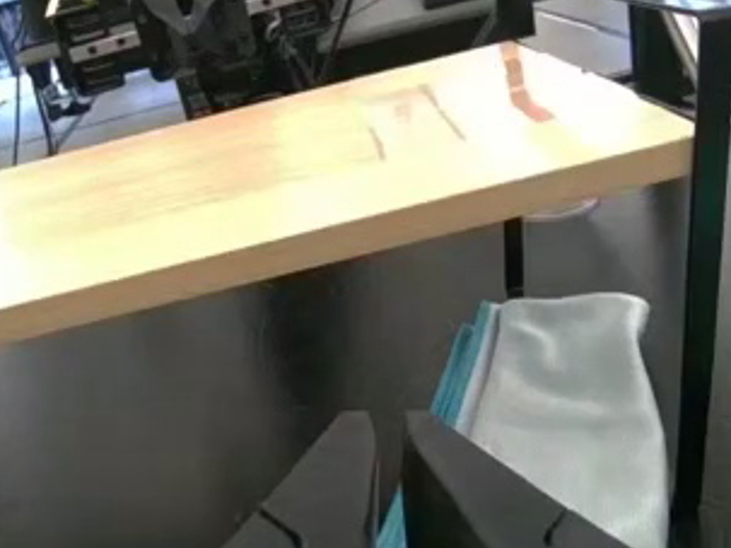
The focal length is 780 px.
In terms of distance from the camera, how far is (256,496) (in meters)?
0.35

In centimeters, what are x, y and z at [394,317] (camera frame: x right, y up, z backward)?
(1.6, -2.6, -46.6)

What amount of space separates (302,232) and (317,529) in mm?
159

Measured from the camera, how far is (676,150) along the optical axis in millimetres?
226

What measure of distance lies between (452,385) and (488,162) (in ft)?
0.52

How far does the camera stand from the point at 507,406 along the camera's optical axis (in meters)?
0.35

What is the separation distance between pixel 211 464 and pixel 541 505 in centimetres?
32.2

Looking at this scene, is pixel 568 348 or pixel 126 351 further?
pixel 126 351

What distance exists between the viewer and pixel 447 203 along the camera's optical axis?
0.23 m

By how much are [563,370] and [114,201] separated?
21.1cm

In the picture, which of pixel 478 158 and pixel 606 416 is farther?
pixel 606 416

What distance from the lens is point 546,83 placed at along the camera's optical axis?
0.31 metres

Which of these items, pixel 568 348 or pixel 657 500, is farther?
pixel 568 348

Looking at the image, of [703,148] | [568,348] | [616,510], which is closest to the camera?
[703,148]

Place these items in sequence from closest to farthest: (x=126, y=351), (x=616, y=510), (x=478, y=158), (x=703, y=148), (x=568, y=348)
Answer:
(x=703, y=148) → (x=478, y=158) → (x=616, y=510) → (x=568, y=348) → (x=126, y=351)

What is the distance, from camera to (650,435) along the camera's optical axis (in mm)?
319

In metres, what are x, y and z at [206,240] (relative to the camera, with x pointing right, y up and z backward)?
(-0.049, 0.010, -0.235)

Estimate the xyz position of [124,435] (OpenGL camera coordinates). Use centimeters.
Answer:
(-13.1, -8.8, -41.2)

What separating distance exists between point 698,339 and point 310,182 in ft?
0.43

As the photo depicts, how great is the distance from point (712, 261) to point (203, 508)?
0.23 m

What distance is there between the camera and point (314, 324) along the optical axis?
1.574 ft

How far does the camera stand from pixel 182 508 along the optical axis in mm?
349

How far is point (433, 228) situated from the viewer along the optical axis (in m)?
0.23
